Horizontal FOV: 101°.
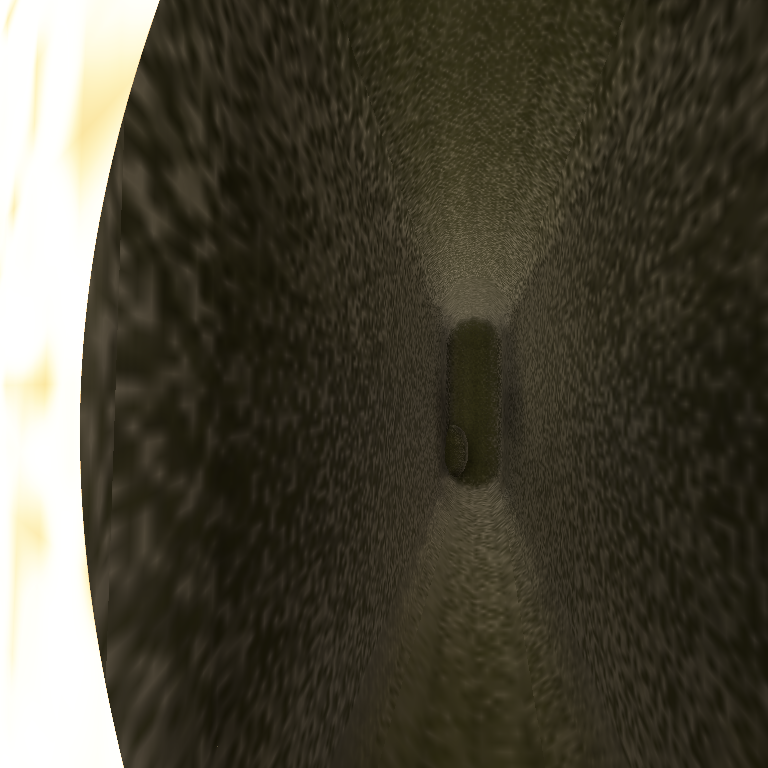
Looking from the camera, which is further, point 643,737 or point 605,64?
point 605,64

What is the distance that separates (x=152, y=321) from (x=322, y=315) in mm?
106

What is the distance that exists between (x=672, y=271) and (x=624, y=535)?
0.501 ft

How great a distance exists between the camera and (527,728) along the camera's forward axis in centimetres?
27.6

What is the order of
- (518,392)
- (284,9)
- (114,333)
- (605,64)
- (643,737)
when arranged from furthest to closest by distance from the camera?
(518,392) → (605,64) → (643,737) → (284,9) → (114,333)

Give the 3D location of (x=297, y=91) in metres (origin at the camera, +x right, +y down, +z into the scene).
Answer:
(-0.041, -0.139, 0.150)

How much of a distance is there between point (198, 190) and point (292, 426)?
3.70 inches

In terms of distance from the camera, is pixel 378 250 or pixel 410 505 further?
pixel 410 505

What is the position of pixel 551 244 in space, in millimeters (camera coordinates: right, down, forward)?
(192, -160, 360)

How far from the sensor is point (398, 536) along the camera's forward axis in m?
0.357

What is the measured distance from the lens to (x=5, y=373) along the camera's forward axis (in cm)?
2.1

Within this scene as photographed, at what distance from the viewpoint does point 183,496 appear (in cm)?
8.4

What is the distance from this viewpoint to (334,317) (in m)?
0.190

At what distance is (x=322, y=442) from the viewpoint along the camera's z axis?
17.5 cm

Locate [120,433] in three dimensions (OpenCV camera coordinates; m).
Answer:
(-0.054, 0.010, 0.064)

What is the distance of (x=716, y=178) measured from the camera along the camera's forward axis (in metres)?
0.120

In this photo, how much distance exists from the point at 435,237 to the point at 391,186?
173mm

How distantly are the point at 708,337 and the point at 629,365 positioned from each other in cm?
6.5

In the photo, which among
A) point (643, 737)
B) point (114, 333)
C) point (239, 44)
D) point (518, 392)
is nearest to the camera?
point (114, 333)

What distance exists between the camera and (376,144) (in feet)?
0.805

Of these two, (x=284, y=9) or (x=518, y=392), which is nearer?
(x=284, y=9)

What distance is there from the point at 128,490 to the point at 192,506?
2.5 cm

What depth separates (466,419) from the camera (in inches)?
41.75
